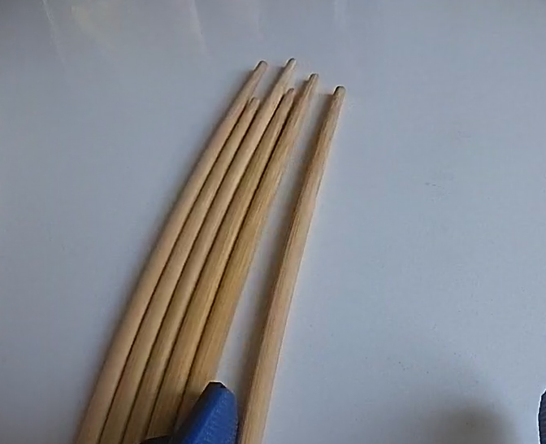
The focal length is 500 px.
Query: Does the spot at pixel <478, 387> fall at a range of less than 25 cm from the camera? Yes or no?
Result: yes
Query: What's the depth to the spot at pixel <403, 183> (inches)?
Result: 6.9 in
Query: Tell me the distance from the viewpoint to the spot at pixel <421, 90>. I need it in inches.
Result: 8.3 in
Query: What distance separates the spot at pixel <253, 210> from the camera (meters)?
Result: 0.167 m
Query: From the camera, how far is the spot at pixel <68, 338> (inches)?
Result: 5.9 in
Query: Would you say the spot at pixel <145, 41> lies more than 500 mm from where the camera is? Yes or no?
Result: no
